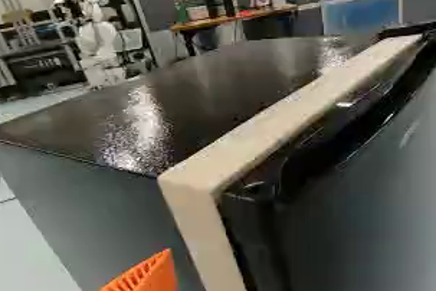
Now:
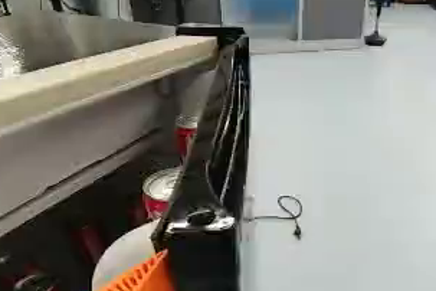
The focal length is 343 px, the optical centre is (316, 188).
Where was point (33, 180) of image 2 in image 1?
hidden
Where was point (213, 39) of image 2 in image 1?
[418, 37]
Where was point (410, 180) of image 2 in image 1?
out of view
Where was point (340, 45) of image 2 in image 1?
out of view
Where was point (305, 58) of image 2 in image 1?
hidden
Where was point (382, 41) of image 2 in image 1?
out of view
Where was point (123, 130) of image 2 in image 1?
hidden
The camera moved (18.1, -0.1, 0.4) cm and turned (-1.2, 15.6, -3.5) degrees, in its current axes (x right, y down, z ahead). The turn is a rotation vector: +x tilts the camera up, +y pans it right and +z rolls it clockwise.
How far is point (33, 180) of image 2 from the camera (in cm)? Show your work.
In image 1: hidden, so can't triangulate
Depth ≈ 38.5 cm
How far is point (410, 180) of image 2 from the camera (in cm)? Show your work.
In image 1: out of view, so can't triangulate
Depth ≈ 176.3 cm
